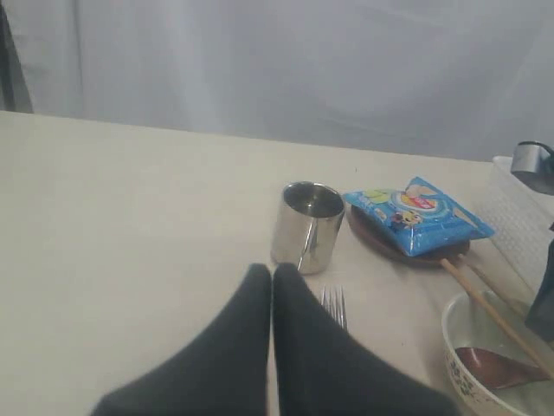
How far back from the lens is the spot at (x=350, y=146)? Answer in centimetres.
118.8 cm
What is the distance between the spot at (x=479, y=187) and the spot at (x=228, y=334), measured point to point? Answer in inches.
28.7 in
